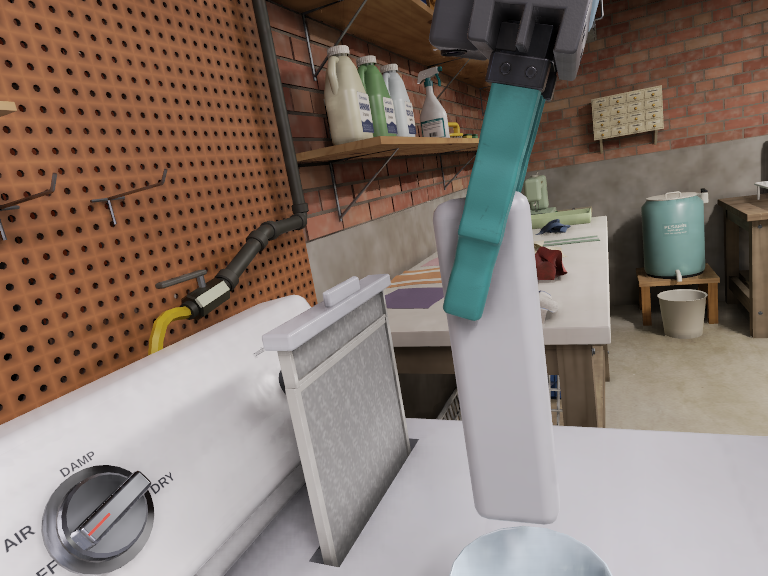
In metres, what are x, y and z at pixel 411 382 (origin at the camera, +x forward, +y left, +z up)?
(1.925, -0.106, -0.365)

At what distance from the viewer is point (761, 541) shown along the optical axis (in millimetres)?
365

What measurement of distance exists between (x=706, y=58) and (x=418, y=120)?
7.543 ft

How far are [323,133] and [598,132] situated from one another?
104.54 inches

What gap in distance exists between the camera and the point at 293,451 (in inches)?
19.62

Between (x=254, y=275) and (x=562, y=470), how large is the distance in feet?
2.22

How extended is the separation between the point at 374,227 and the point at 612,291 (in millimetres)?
2740

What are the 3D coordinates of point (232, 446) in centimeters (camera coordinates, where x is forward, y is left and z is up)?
(45.2, 13.7, -14.4)

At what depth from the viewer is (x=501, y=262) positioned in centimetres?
22.3

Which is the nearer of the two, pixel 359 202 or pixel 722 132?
pixel 359 202

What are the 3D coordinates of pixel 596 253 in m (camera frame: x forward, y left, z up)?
(1.687, -0.720, 0.117)

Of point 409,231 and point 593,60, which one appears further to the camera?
point 593,60

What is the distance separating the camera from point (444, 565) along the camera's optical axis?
0.39 meters

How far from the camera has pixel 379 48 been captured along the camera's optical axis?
6.072 ft

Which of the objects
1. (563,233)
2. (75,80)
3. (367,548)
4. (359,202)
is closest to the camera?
(367,548)

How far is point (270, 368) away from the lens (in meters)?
0.54

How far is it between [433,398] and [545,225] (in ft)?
3.12

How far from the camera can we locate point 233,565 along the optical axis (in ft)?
1.42

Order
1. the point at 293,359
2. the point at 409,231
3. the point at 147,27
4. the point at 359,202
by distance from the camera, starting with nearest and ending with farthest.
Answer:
the point at 293,359, the point at 147,27, the point at 359,202, the point at 409,231

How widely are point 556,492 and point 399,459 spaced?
13.10 inches

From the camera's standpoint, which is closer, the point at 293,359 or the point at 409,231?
the point at 293,359

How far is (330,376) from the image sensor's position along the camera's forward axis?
1.442 feet

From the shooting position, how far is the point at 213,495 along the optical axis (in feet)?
1.35
